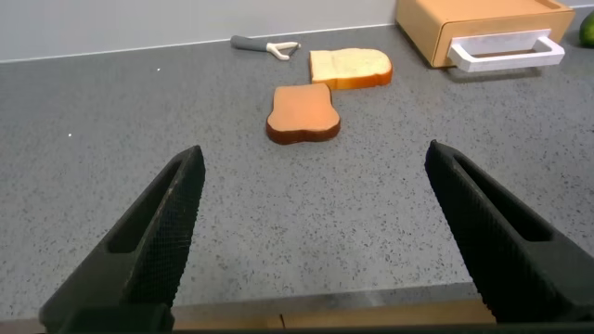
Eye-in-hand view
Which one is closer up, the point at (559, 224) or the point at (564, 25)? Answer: point at (559, 224)
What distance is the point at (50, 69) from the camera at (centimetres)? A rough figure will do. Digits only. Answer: 61
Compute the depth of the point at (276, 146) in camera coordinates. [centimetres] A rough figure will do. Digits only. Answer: 39
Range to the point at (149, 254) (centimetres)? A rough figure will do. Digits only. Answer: 7
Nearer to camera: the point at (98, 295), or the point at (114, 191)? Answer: point at (98, 295)
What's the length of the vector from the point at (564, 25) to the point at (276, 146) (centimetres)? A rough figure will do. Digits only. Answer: 48
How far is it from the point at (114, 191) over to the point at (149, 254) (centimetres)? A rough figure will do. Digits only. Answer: 33
